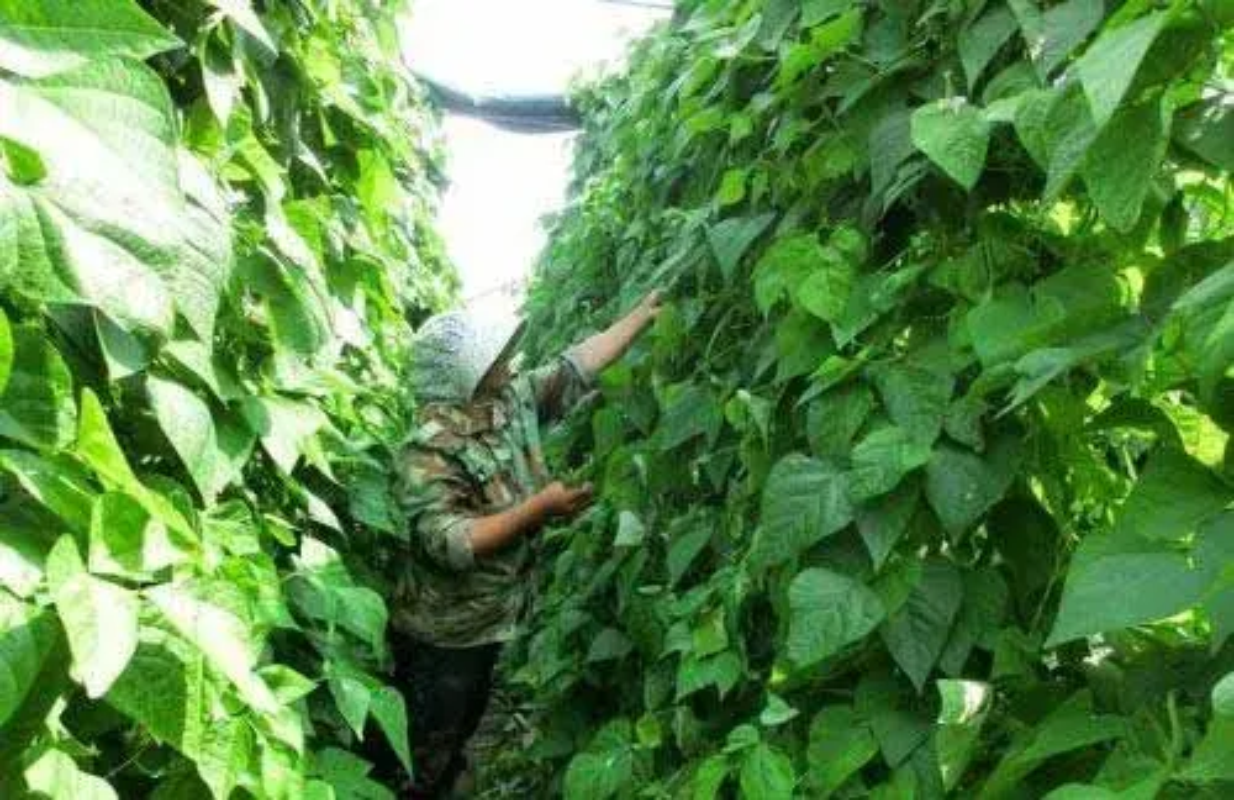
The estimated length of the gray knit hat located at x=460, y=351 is 0.9 feet.
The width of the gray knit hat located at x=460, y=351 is 0.6 feet.
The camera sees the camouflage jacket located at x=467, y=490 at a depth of 15.0 feet.
